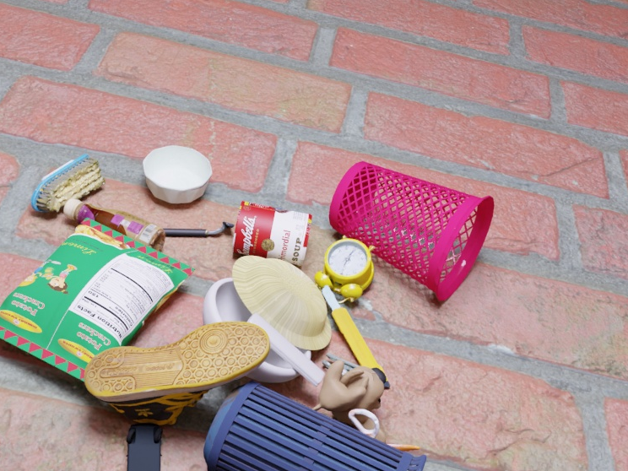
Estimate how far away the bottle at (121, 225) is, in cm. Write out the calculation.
Opposite edges: (63, 205), (164, 240)
Actual size parallel to the image plane ≈ 17.0 cm
Apparent size = √((164 − 63)² + (240 − 205)²) = 107 px
Focal length ≈ 770 px
Distance from the camera = focal length × actual size / apparent size = 770 × 17.0 / 107 = 122.3 cm
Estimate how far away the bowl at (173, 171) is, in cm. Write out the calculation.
Opposite edges: (143, 173), (212, 173)
Actual size parallel to the image plane ≈ 11.8 cm
Apparent size = 212 − 143 = 69 px
Distance from the camera = focal length × actual size / apparent size = 770 × 11.8 / 69 = 131.7 cm
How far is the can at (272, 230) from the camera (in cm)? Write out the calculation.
Opposite edges: (234, 227), (308, 240)
Actual size parallel to the image plane ≈ 12.3 cm
Apparent size = √((308 − 234)² + (240 − 227)²) = 75 px
Distance from the camera = focal length × actual size / apparent size = 770 × 12.3 / 75 = 126.3 cm
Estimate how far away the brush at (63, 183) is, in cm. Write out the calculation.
Opposite edges: (30, 204), (99, 165)
Actual size parallel to the image plane ≈ 13.0 cm
Apparent size = √((99 − 30)² + (204 − 165)²) = 79 px
Distance from the camera = focal length × actual size / apparent size = 770 × 13.0 / 79 = 126.7 cm
